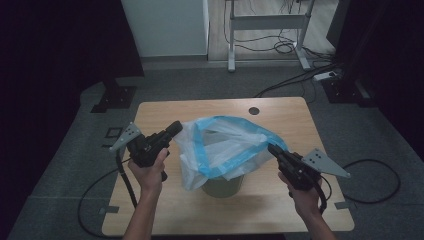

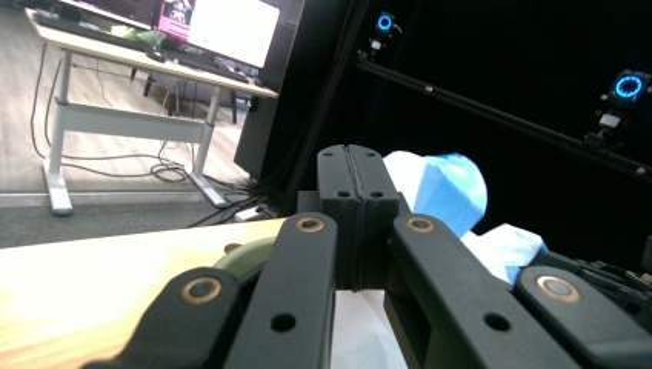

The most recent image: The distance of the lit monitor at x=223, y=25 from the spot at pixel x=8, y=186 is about 1.25 m.
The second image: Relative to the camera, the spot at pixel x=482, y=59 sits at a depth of 1.23 m.
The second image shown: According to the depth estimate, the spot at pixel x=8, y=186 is 1.45 m from the camera.
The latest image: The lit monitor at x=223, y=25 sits 1.78 m from the camera.
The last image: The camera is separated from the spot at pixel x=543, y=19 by 1.09 m.
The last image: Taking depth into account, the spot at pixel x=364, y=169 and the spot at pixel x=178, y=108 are 3.34 m apart.
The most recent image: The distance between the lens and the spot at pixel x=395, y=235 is 0.08 m.
